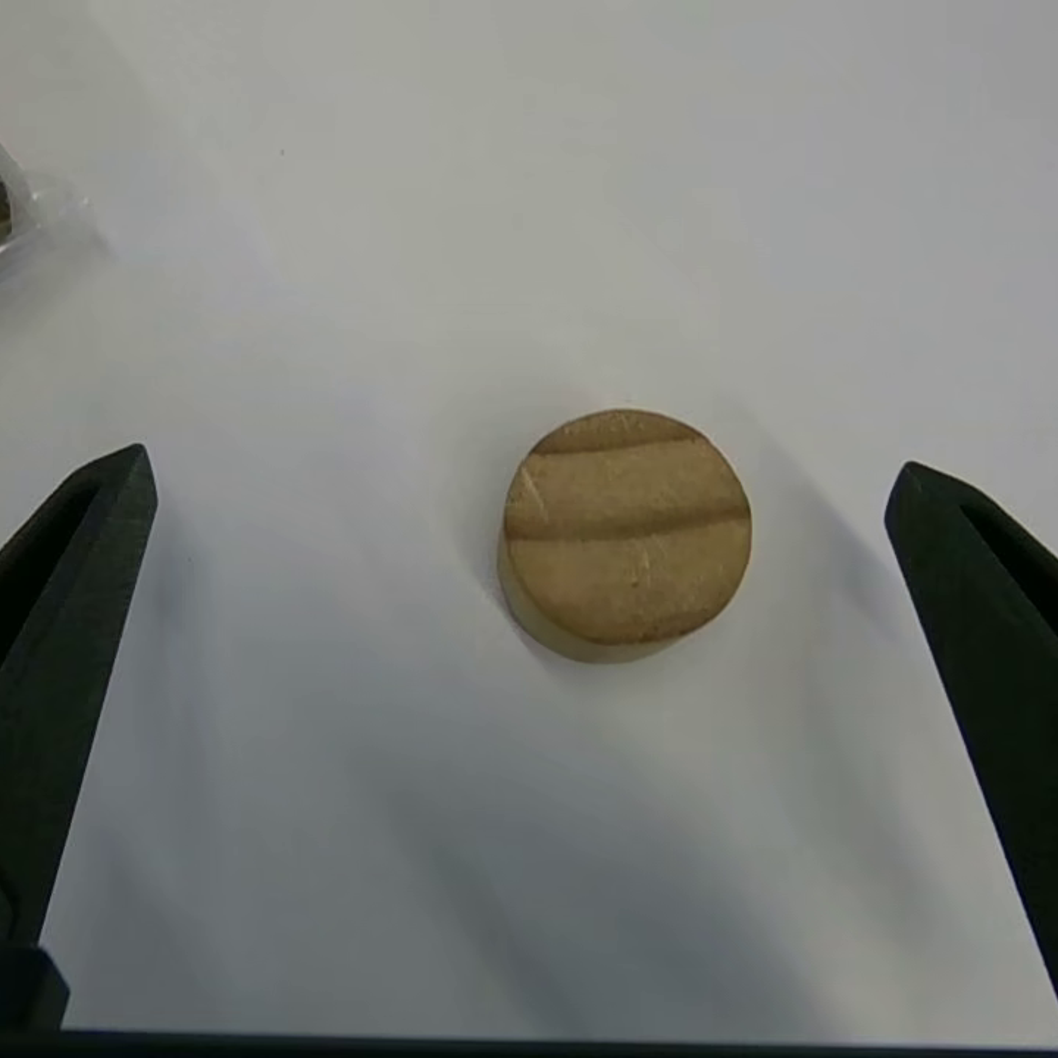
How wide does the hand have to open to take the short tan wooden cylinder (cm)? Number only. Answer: 3.3
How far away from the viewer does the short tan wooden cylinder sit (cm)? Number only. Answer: 12.5
